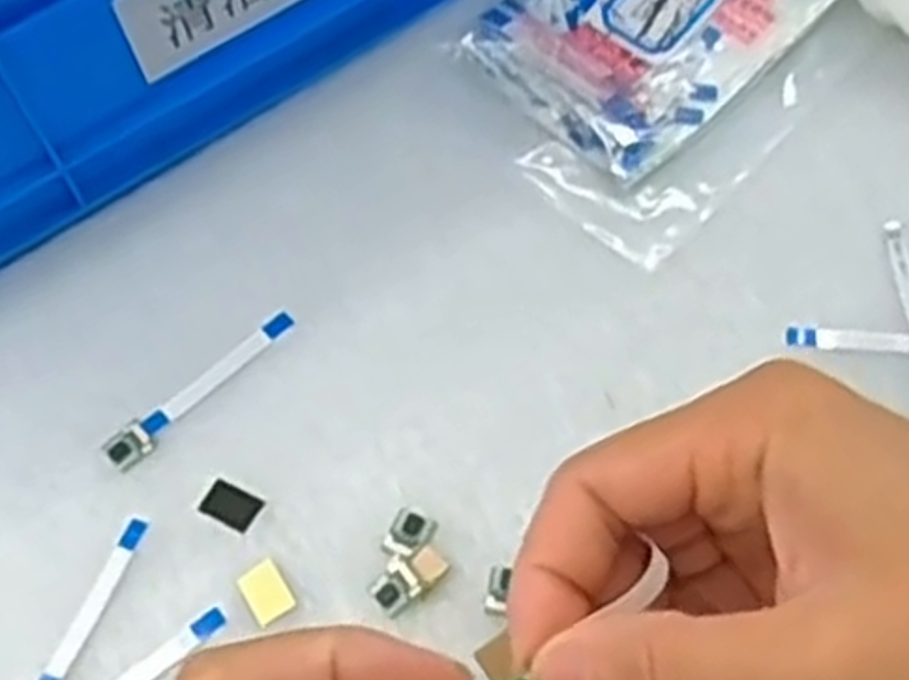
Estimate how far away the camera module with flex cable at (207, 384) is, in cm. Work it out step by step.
Edges: (109, 460), (295, 320)
Real size ≈ 6.2 cm
Size in the image = √((295 - 109)² + (460 - 320)²) = 233 px
Focal length ≈ 1270 px
Distance from the camera = focal length · real size / size in the image = 1270 · 6.2 / 233 = 33.8 cm
